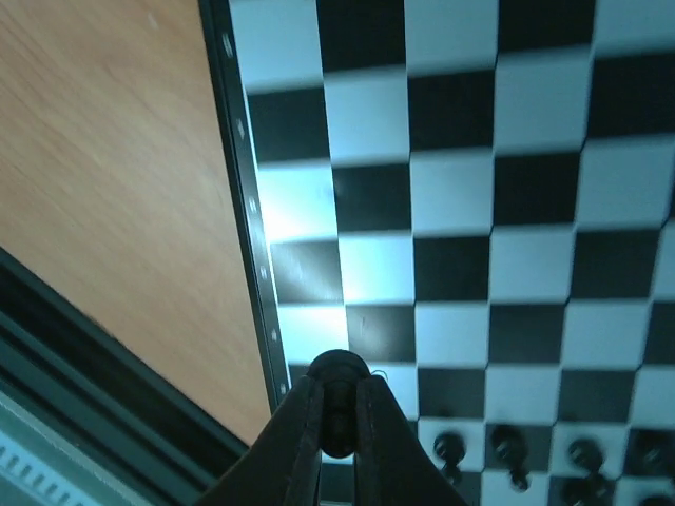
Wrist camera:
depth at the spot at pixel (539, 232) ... 16.4 centimeters
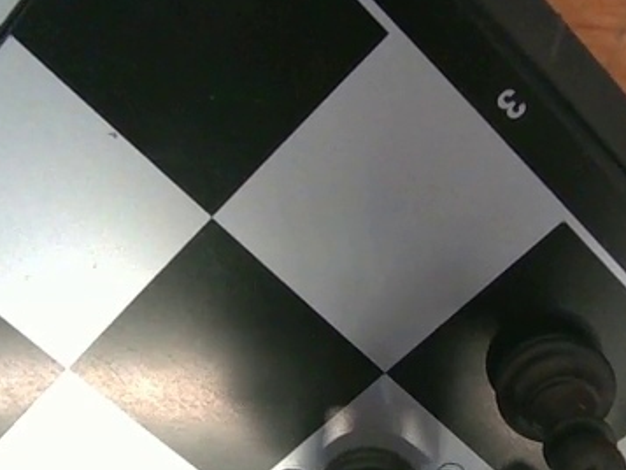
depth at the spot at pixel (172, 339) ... 9.5 centimeters
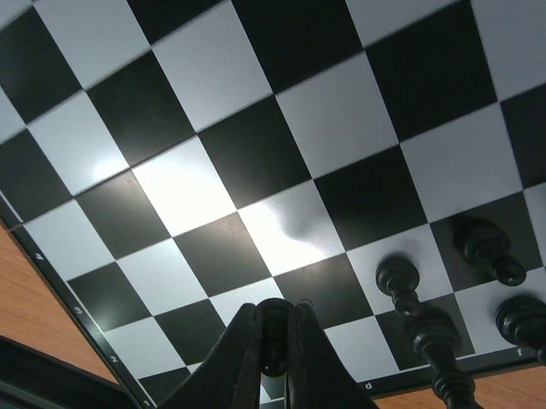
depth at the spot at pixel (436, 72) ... 10.3 centimeters
